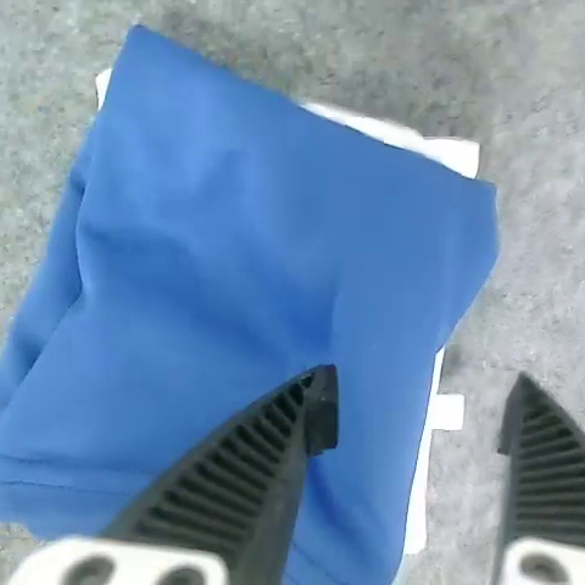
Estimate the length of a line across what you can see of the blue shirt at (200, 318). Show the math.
Actual size ≈ 14.9 cm
Edge pixels: (40, 268), (428, 391)
Size in the image = √((428 - 40)² + (391 - 268)²) = 407 px
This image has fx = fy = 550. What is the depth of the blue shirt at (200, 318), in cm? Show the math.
Distance from the camera = focal length × actual size / size in the image = 550 × 14.9 / 407 = 20.1 cm
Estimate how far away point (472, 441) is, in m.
0.235
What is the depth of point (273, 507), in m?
0.091
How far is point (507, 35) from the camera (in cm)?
21.7
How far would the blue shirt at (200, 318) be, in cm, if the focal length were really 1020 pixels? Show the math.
Distance from the camera = focal length × actual size / size in the image = 1020 × 14.9 / 407 = 37.3 cm
